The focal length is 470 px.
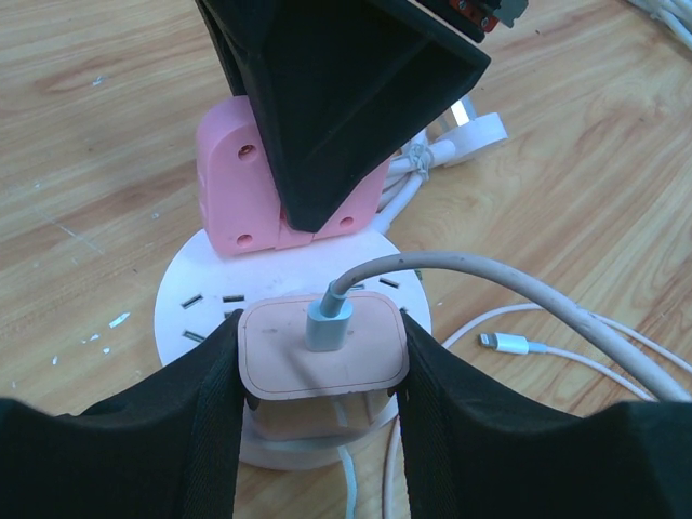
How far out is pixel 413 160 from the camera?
0.783ft

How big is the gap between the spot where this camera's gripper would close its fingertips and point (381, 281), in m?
0.039

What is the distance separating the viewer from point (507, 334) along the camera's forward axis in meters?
0.212

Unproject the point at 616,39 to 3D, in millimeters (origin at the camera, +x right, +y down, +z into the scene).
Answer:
(229, -186, 402)

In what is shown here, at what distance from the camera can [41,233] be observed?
197mm

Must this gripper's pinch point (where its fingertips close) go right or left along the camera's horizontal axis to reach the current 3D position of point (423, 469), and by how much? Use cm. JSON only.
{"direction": "right", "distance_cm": 2.3}

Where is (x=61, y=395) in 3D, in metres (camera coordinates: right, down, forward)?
(-0.103, 0.049, 0.163)

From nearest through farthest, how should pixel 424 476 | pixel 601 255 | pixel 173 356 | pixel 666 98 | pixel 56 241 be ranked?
pixel 424 476 → pixel 173 356 → pixel 56 241 → pixel 601 255 → pixel 666 98

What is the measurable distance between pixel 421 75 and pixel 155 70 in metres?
0.203

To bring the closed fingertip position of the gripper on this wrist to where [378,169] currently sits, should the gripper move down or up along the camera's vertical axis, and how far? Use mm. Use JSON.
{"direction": "up", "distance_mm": 51}

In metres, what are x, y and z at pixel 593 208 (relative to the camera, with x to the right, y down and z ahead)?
(0.143, -0.030, 0.274)

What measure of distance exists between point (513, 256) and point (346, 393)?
0.161 metres

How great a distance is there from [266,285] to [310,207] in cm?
3.5

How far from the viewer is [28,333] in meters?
0.172

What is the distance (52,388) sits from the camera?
16.3 centimetres

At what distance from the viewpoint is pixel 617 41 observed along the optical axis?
0.399 meters

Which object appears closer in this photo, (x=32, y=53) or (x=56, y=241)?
(x=56, y=241)

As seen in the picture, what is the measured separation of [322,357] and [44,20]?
29.6cm

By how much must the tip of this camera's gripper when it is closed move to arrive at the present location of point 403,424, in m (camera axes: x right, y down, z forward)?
(0.022, 0.024, -0.024)

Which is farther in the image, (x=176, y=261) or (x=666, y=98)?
(x=666, y=98)

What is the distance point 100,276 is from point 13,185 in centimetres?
6.7

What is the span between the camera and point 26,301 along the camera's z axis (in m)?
0.179

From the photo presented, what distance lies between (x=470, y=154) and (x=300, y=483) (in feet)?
0.586

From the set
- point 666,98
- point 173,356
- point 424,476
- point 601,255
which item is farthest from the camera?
point 666,98

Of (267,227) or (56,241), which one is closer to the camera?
(267,227)

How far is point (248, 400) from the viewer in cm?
11.4

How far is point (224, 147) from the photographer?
0.430ft
